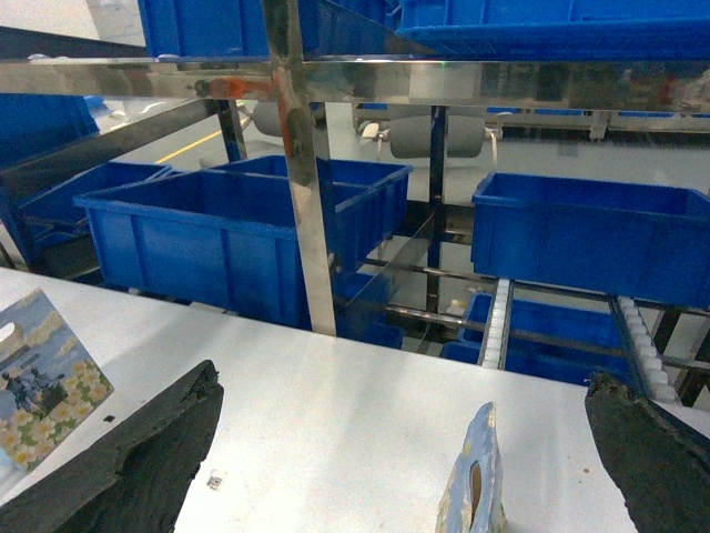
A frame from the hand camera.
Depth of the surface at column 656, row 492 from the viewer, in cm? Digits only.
8.0

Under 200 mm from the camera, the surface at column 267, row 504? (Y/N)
N

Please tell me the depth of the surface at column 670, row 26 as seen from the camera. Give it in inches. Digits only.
12.3

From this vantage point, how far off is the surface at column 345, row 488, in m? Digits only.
0.437

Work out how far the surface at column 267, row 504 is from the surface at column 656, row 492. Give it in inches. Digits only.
16.4

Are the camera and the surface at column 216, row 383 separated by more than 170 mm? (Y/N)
N

